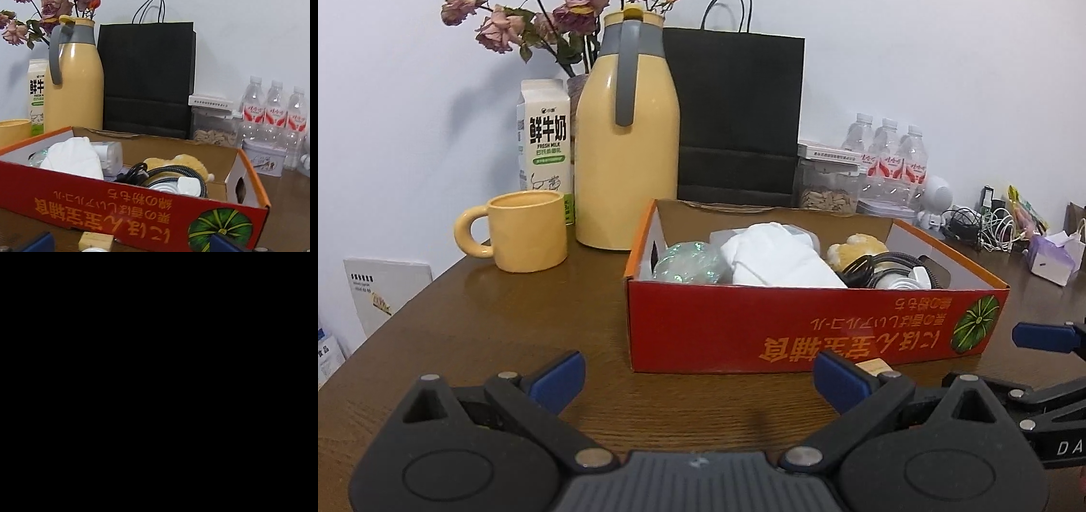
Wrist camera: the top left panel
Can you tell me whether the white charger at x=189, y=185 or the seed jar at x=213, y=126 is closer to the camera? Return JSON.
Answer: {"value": "white charger"}
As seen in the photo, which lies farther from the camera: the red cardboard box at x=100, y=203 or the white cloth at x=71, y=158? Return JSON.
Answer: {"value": "white cloth"}
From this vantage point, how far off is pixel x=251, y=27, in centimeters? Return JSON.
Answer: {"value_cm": 59.6}
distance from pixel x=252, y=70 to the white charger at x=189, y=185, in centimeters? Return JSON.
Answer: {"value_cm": 49.0}
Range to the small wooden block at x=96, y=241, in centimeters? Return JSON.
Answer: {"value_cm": 20.5}
